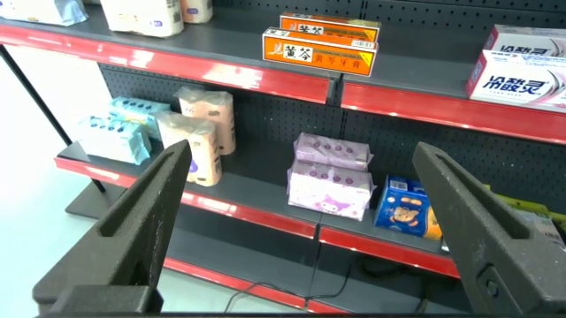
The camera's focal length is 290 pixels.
For this image, is the camera closer to the point at (333, 86) or not, when compared with the point at (77, 163)? Answer in JSON.
=> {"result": true}
How much distance separates the camera from the point at (542, 173) (cm)? Answer in JSON.
=> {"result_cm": 71.8}
Tell me the distance from the viewpoint to the point at (317, 260). (Unit: cm) Answer in JSON.
=> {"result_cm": 97.7}
Estimate the distance between the camera and the point at (224, 274). (Unit: cm) Answer in JSON.
=> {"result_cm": 92.5}
Work out how far the point at (391, 147) is from the camera's viewpoint. (Unit: cm) Answer in JSON.
=> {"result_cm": 80.3}
is the point at (160, 87) further away than 40 centimeters from cam
Answer in JSON.
=> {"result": true}
